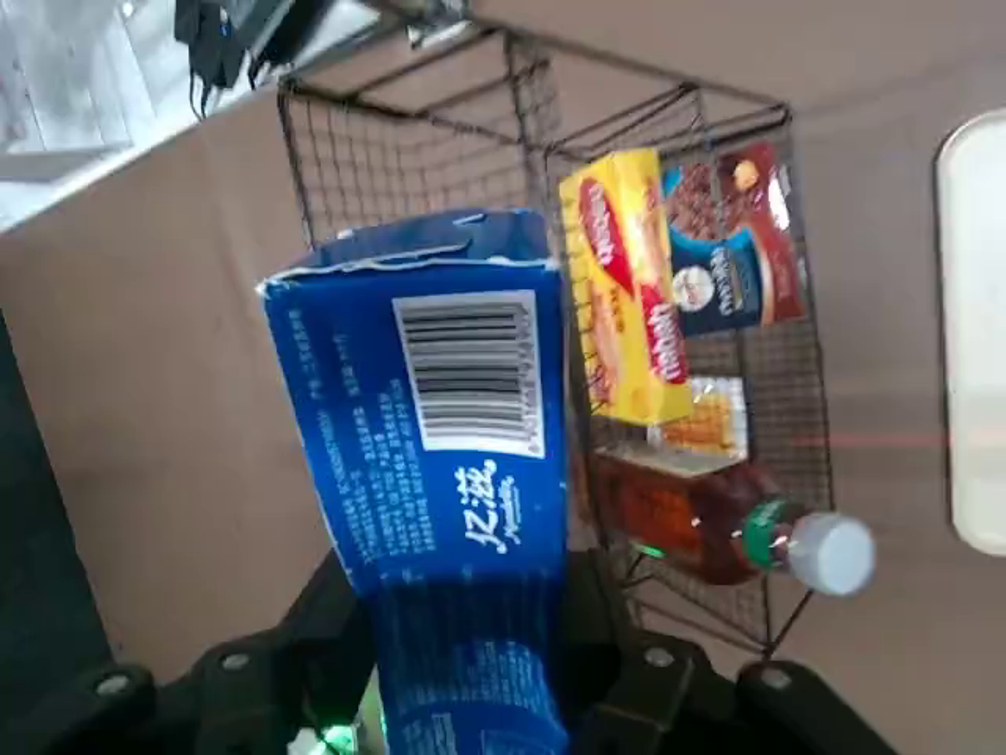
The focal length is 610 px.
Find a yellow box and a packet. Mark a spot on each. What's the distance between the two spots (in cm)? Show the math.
Yellow box: at (613, 213), depth: about 43.7 cm
Packet: at (739, 282), depth: about 54.9 cm
Gap across the image: about 13.7 cm
Depth gap = 54.9 - 43.7 = 11.2 cm
Straight-line distance = sqrt(gap across the image^2 + depth gap^2) = sqrt(13.7^2 + 11.2^2) = 17.7 cm
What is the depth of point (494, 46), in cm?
67.6
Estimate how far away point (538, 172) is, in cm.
68.1
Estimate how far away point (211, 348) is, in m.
1.02
